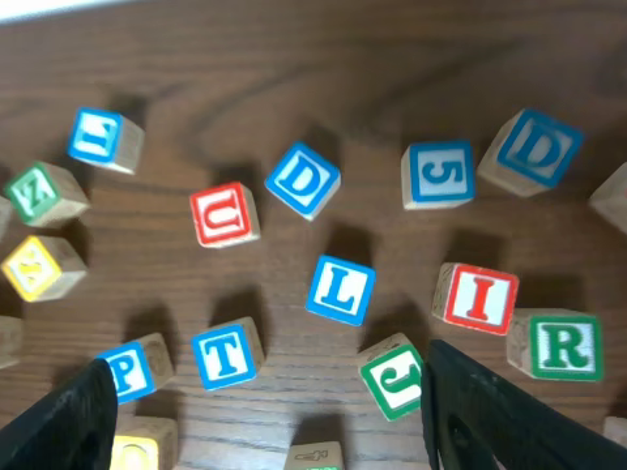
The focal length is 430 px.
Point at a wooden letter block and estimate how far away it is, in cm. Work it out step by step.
Position in the image: (45, 269)
Edges: (22, 244), (66, 294)
Apparent size = sqrt((66 - 22)^2 + (294 - 244)^2) = 67 px
Physical size ≈ 4.3 cm
Distance from the camera = focal length * physical size / apparent size = 430 * 4.3 / 67 = 27.6 cm
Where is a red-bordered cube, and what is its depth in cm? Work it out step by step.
Position in the image: (225, 214)
Edges: (218, 187), (231, 244)
Apparent size = sqrt((231 - 218)^2 + (244 - 187)^2) = 58 px
Physical size ≈ 3.3 cm
Distance from the camera = focal length * physical size / apparent size = 430 * 3.3 / 58 = 24.5 cm
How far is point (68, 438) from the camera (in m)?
0.075
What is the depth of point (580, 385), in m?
0.221
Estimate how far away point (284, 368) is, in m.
0.251
